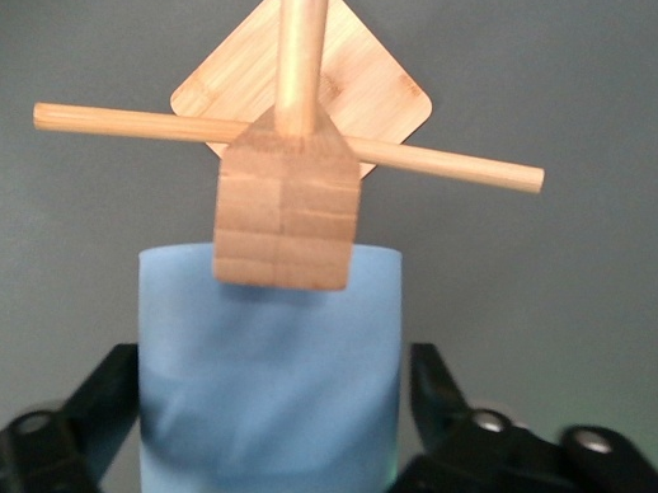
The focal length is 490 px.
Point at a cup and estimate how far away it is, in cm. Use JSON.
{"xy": [268, 393], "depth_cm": 11.5}
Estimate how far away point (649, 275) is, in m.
0.45
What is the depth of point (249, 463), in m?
0.12
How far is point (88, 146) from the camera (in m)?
0.42
